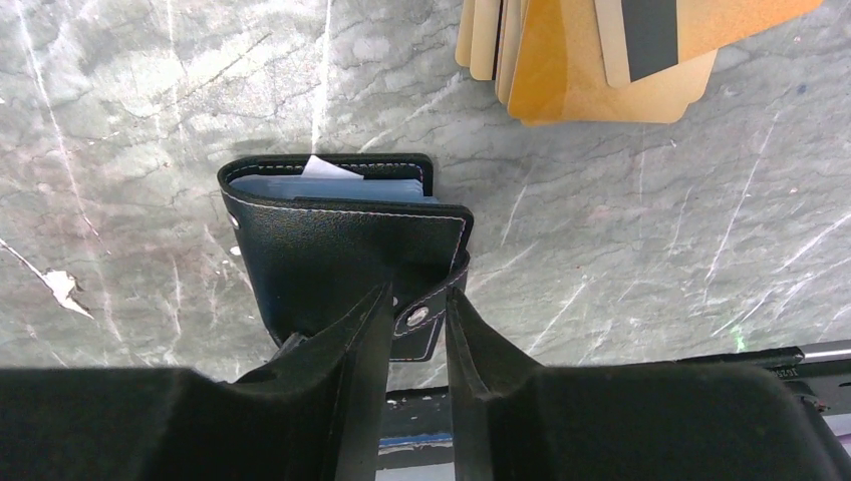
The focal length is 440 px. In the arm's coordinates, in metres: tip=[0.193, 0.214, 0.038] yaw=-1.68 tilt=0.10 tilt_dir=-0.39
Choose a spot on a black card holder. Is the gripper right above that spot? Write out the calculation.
Black card holder: at (326, 248)
Where the gripper would land: (416, 260)
Offset right in the image ~ -0.031 m
Offset up in the image ~ 0.009 m
Image right, in the arm's axes = (cos(yaw), sin(yaw)) = (cos(-1.68), sin(-1.68)) = (-0.109, -0.994)
Image up, in the arm's axes = (-sin(yaw), cos(yaw)) = (0.994, -0.109)
Move = offset right * image right + offset up * image up = -0.031 * (-0.109, -0.994) + 0.009 * (0.994, -0.109) = (0.012, 0.030) m
Target = tip + move = (0.193, 0.214) + (0.012, 0.030) = (0.205, 0.244) m
Length of the move = sqrt(0.012**2 + 0.030**2) = 0.032 m
Lined up (within 0.02 m)? 0.032 >= 0.02, so no
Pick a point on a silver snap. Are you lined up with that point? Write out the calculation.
Silver snap: at (420, 313)
Where the gripper would land: (416, 260)
Offset right in the image ~ 0.001 m
Offset up in the image ~ -0.028 m
Image right, in the arm's axes = (cos(yaw), sin(yaw)) = (cos(-1.68), sin(-1.68)) = (-0.109, -0.994)
Image up, in the arm's axes = (-sin(yaw), cos(yaw)) = (0.994, -0.109)
Move = offset right * image right + offset up * image up = 0.001 * (-0.109, -0.994) + (-0.028) * (0.994, -0.109) = (-0.028, 0.002) m
Target = tip + move = (0.193, 0.214) + (-0.028, 0.002) = (0.165, 0.216) m
Length of the move = sqrt((-0.028)**2 + 0.002**2) = 0.028 m
Lined up (within 0.02 m)? 0.028 >= 0.02, so no
